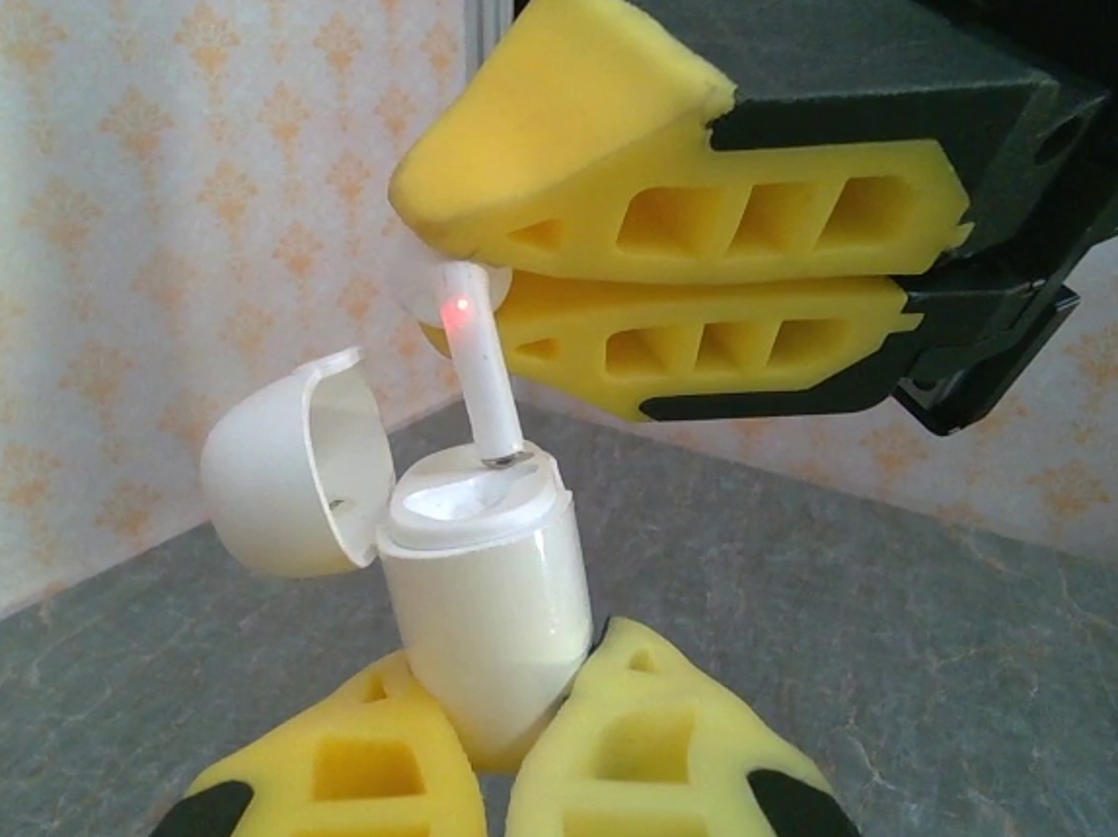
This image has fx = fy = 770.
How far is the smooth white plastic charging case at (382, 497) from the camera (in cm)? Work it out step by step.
Actual span: about 4.2 cm
Edges: (260, 391), (578, 667)
Span in pixels = sqrt((578 - 260)^2 + (667 - 391)^2) = 421 px
Distance = focal length * actual span / span in pixels = 770 * 4.2 / 421 = 7.7 cm
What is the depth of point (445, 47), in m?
0.840
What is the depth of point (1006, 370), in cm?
13.1
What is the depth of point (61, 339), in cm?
58.7
